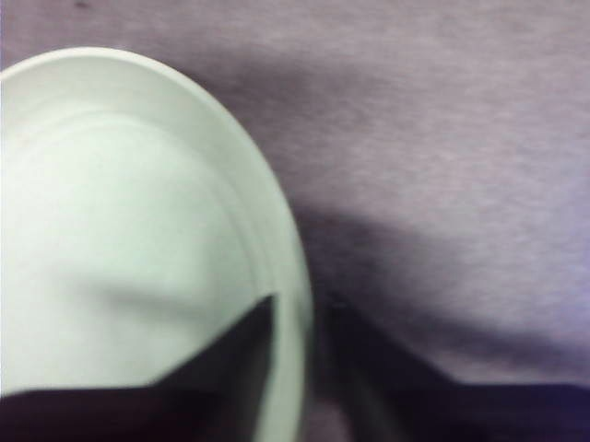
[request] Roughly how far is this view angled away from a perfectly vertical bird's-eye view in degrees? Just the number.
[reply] 22
